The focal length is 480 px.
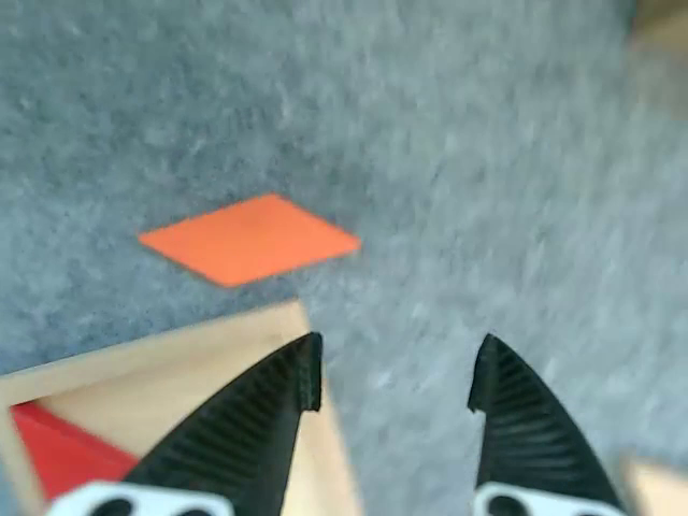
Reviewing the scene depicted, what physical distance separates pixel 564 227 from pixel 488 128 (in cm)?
4.3

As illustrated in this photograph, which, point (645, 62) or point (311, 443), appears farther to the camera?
point (311, 443)

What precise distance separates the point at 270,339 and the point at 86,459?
82mm

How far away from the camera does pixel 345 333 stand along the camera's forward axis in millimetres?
177

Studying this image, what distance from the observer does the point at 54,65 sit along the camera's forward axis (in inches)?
6.48

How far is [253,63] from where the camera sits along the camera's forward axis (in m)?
0.161

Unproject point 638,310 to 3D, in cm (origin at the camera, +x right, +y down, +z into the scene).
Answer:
(9.8, 1.8, 17.0)

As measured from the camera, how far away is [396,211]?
6.61 inches

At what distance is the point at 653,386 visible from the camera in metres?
0.175

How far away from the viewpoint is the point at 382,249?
0.171m

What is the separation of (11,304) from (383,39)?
0.165 meters

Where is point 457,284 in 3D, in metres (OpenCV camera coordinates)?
(0.035, 0.009, 0.171)

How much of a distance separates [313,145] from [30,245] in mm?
110

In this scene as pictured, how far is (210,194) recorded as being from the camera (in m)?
0.170

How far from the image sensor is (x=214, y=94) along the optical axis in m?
0.164

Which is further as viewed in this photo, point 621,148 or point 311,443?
point 311,443

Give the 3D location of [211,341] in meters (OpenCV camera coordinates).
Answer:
(-0.053, 0.030, 0.176)

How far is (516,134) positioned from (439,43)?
0.128ft

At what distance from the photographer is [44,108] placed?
16.7 centimetres

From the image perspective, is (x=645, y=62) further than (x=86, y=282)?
No

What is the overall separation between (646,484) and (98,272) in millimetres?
211
